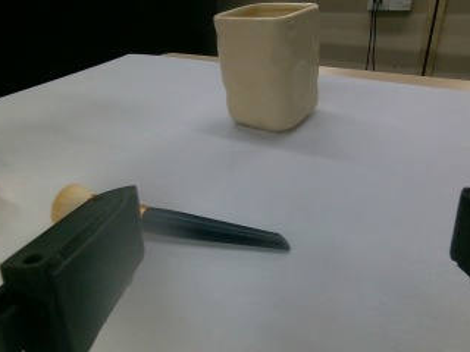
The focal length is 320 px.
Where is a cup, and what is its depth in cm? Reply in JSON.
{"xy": [269, 63], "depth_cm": 28.0}
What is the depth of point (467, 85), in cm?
43.8
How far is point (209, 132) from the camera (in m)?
0.337
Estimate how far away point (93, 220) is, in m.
0.070
